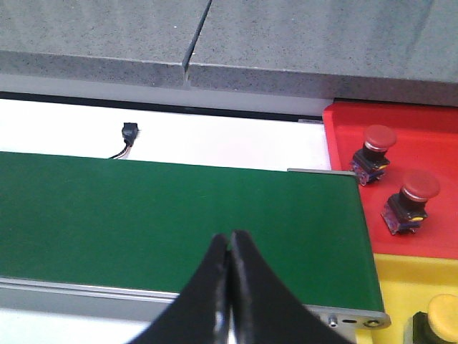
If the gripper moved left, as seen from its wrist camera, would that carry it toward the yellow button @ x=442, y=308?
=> No
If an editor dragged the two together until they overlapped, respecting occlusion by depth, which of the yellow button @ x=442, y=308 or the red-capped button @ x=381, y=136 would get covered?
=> The red-capped button
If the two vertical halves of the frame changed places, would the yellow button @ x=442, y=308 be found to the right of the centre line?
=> No
